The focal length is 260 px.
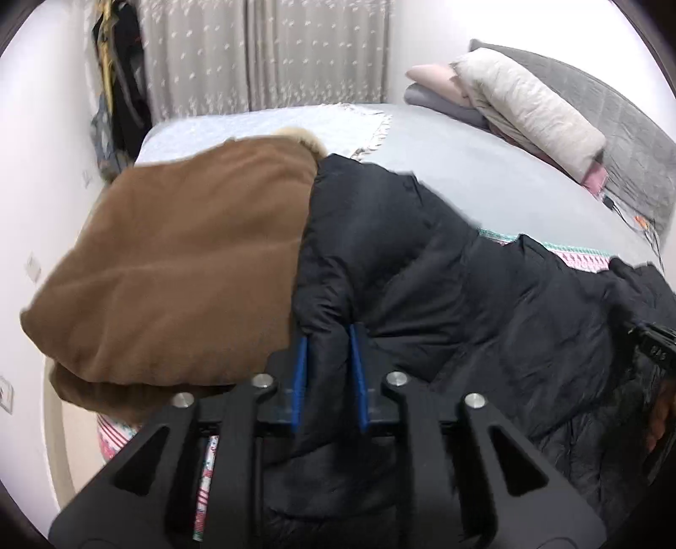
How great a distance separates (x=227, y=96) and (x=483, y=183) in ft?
7.105

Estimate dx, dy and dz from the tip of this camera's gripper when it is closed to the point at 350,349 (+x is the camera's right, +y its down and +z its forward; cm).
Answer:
(0.9, -0.3, -2.9)

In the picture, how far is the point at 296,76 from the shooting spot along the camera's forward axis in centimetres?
199.8

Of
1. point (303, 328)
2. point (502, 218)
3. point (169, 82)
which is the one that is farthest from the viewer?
point (169, 82)

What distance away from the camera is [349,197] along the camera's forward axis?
5.97 inches

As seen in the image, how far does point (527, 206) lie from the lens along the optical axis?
1.813ft

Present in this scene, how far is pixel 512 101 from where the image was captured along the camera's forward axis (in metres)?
0.938

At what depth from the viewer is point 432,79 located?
1.302 m

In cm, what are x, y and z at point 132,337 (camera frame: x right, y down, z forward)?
(-11.9, 4.0, 12.0)

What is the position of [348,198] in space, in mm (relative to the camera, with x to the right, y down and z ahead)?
(11, -43, 152)

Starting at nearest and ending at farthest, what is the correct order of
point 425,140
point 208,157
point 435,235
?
point 435,235
point 208,157
point 425,140

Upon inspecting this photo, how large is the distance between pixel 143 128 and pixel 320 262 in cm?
227.7

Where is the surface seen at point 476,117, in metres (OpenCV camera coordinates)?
(0.870, -0.908, 1.170)

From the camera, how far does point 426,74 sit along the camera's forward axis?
1.337 meters

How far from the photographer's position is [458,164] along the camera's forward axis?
719mm

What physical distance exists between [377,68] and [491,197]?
282.1 cm

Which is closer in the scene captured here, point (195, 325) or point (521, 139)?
point (195, 325)

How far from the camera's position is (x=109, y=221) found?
17.2cm

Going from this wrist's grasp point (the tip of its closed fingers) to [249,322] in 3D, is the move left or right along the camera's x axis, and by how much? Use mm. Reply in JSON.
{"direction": "left", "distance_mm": 46}

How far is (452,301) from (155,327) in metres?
0.179

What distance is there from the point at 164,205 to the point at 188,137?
81.6cm

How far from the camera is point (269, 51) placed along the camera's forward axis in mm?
1656

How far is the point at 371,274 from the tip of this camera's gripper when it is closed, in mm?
39

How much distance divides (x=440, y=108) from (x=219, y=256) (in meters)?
1.772

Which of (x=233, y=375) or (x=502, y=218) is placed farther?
(x=502, y=218)

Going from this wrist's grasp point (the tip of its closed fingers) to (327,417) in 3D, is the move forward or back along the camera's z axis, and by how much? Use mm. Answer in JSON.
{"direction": "back", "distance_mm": 31}

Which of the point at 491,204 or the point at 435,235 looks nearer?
the point at 435,235
